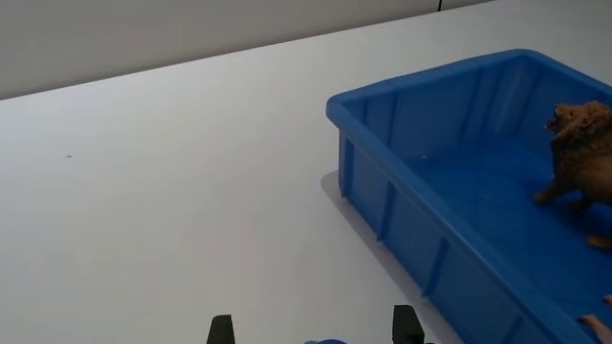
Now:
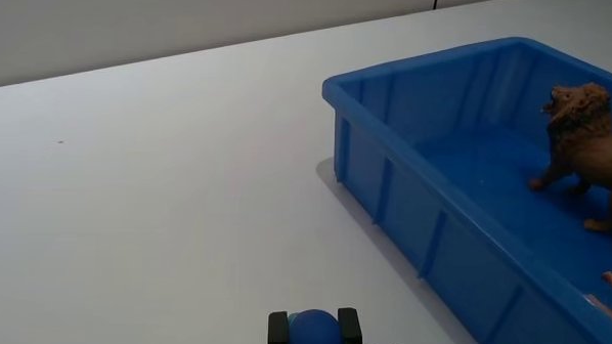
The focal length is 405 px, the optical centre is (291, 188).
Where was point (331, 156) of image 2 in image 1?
[335, 170]
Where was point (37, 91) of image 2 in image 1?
[44, 103]
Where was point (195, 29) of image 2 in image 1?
[200, 37]
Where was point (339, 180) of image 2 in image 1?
[343, 195]
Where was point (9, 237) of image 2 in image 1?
[21, 256]
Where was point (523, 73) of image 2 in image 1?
[527, 85]
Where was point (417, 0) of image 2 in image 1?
[422, 2]
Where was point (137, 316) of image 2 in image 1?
[147, 337]
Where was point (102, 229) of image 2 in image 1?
[111, 248]
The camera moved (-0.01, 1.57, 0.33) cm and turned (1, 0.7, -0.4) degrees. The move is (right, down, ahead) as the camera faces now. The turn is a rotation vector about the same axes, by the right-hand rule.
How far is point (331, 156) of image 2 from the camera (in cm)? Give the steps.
In image 1: (335, 170)
Lens distortion: small
Without the rotation = (335, 170) rotated by (-1, -0.7, 0.4) degrees = (330, 177)
Shift in y = 177 - 156 = 21 px
Pixels from centre = 177 - 188 = -11 px
Depth = (focal length * move down - pixels from centre * move ahead) / shift = (405 * 1.57 - (-11) * 0.33) / 21 = (635.85 - (-3.63)) / 21 = 639.48 / 21 = 30.5 cm
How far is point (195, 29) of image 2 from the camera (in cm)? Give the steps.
In image 1: (200, 37)
Lens distortion: small
Without the rotation = (200, 37) rotated by (-1, -0.7, 0.4) degrees = (196, 44)
Shift in y = 44 - 29 = 15 px
Pixels from centre = 44 - 188 = -144 px
Depth = (focal length * move down - pixels from centre * move ahead) / shift = (405 * 1.57 - (-144) * 0.33) / 15 = (635.85 - (-47.52)) / 15 = 683.37 / 15 = 45.6 cm
